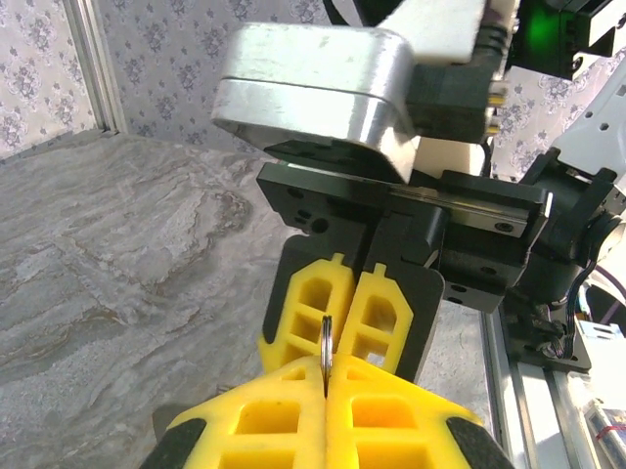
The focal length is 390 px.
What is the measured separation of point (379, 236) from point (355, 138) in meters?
0.055

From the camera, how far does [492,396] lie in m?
0.314

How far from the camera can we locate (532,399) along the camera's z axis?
0.314m

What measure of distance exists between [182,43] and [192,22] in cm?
4.3

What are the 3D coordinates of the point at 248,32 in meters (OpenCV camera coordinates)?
(-0.015, -0.044, 0.082)

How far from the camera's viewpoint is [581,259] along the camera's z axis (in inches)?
13.14

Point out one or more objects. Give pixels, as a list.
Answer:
- keyring (326, 354)

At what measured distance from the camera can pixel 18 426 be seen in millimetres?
271

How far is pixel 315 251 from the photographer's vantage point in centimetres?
13.1

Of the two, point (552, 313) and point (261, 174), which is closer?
point (261, 174)

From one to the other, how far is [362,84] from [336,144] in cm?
1.3

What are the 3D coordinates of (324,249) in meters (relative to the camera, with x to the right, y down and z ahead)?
(0.002, 0.005, 0.131)

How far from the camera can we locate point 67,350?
0.325m

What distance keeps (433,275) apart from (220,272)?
1.097ft

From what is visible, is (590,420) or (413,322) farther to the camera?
(590,420)

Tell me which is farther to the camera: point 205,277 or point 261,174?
point 205,277

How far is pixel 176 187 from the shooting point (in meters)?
0.567

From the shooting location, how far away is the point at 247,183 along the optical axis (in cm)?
59.0
